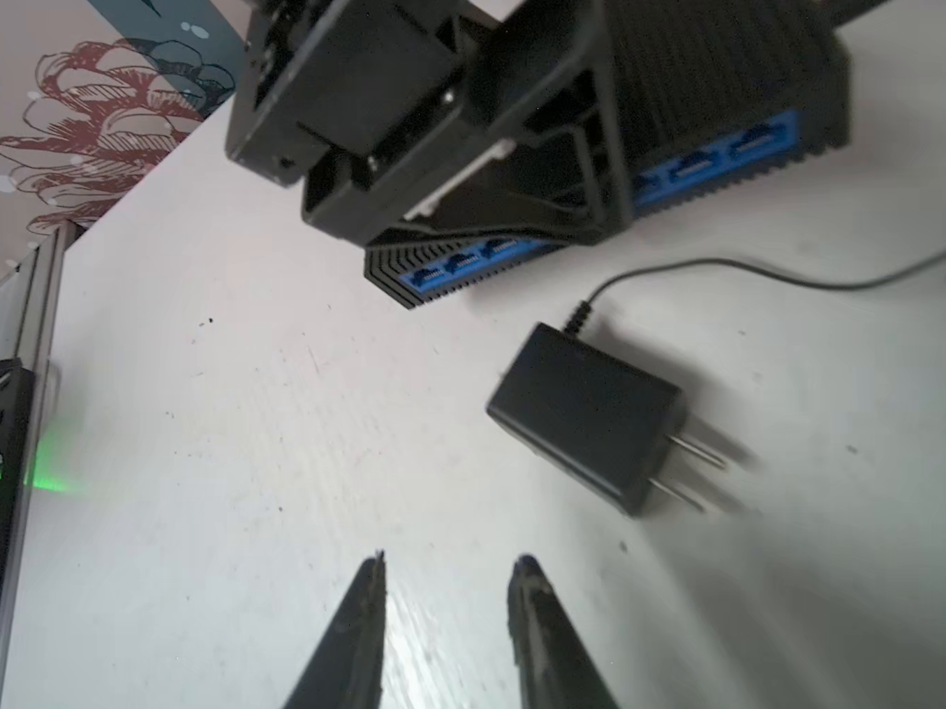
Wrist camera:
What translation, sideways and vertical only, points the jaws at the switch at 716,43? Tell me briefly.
The move is 6.9 centimeters to the right and 9.0 centimeters up.
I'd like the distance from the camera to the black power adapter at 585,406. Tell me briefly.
13.6 centimeters, roughly.
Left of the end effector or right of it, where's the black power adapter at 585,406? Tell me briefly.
I'm going with right.
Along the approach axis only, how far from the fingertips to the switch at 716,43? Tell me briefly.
About 7.0 centimeters, forward only.
